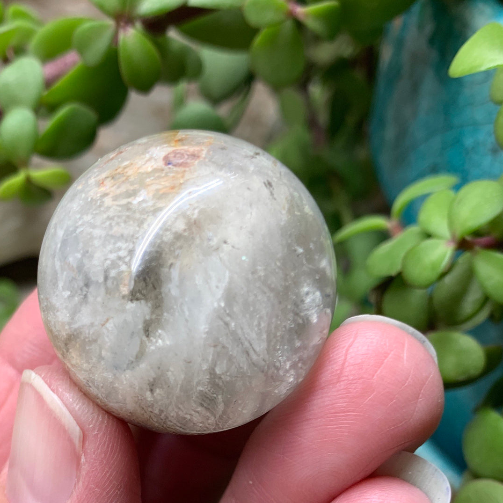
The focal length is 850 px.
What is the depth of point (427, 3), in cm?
14.3
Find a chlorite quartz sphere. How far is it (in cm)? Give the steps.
Location: (188, 283)
Edges: (182, 130), (192, 433)
Size in pixels = √((192 - 182)² + (433 - 130)²) = 303 px
Real size ≈ 3.8 cm
Depth = focal length · real size / size in pixels = 850 · 3.8 / 303 = 10.7 cm
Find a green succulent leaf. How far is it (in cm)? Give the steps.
Location: (91, 88)
Edges: (42, 97), (124, 83)
Size in pixels = √((124 - 42)² + (97 - 83)²) = 83 px
Real size ≈ 1.4 cm
Depth = focal length · real size / size in pixels = 850 · 1.4 / 83 = 14.3 cm
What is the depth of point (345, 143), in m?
0.187
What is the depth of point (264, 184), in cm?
11.0
